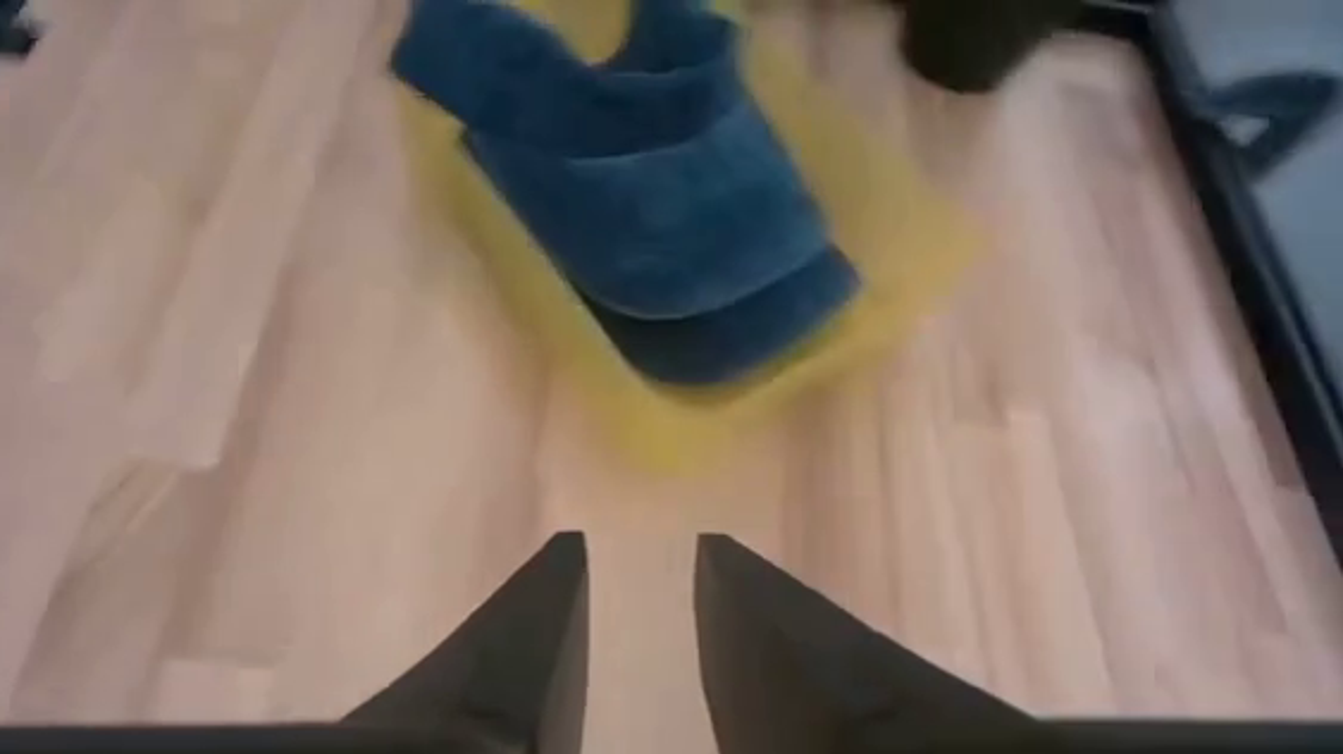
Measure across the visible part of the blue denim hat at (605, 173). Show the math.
Real span ≈ 12.1 cm
Opposite edges: (532, 233), (736, 68)
Span in the image = √((736 − 532)² + (233 − 68)²) = 262 px
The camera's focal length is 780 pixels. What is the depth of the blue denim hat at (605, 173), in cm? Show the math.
Distance from the camera = focal length × real span ÷ span in the image = 780 × 12.1 ÷ 262 = 36.0 cm
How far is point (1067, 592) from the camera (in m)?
0.350
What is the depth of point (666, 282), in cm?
35.0
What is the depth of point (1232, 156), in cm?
48.0
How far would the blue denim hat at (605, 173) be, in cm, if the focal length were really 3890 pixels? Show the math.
Distance from the camera = focal length × real span ÷ span in the image = 3890 × 12.1 ÷ 262 = 179.7 cm
